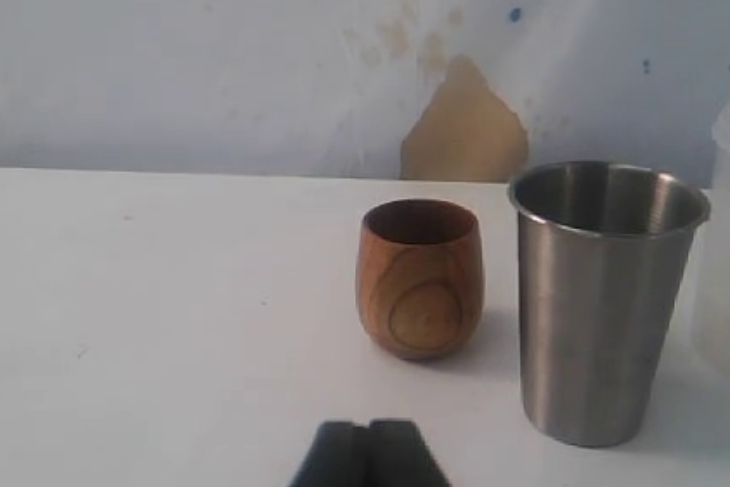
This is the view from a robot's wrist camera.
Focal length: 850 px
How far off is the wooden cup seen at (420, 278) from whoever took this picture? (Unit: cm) 45.9 cm.
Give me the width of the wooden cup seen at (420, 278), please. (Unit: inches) 2.8 in.
